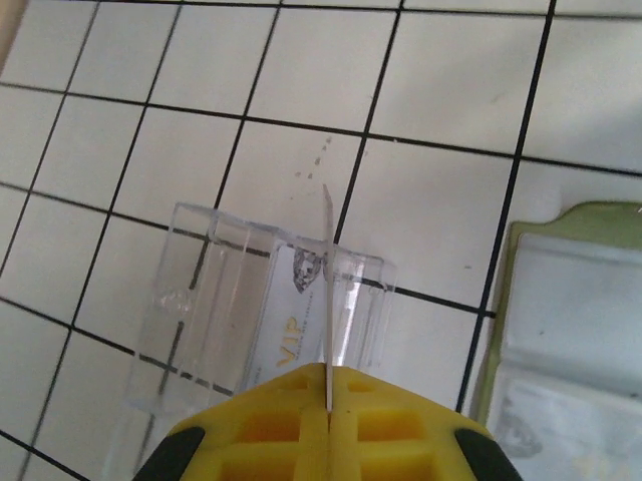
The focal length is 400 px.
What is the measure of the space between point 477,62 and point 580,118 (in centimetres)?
7.4

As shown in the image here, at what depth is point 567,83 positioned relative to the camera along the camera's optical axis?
246 mm

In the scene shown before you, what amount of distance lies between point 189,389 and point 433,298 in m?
0.178

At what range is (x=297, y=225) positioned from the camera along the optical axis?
0.925ft

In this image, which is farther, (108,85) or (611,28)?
(108,85)

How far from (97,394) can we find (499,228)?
316 millimetres

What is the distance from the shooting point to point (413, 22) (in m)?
0.284

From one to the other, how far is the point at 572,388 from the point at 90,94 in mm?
438

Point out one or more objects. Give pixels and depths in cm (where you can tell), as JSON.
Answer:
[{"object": "held card", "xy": [329, 291]}, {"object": "clear tray", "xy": [263, 301]}, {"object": "VIP card", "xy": [291, 316], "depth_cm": 21.2}, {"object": "card holder", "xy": [562, 321], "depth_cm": 21.7}]

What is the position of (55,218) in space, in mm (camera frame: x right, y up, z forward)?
(-235, 21, 350)

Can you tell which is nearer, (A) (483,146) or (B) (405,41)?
(A) (483,146)

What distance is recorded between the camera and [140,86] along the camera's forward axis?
0.349 meters

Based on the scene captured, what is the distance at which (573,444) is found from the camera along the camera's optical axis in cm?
20.5

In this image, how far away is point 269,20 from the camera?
321mm

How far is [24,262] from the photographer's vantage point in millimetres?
352

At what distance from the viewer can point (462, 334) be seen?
0.781 ft

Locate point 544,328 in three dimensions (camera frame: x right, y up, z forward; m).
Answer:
(0.125, -0.048, 0.219)

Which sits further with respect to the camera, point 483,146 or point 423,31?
point 423,31
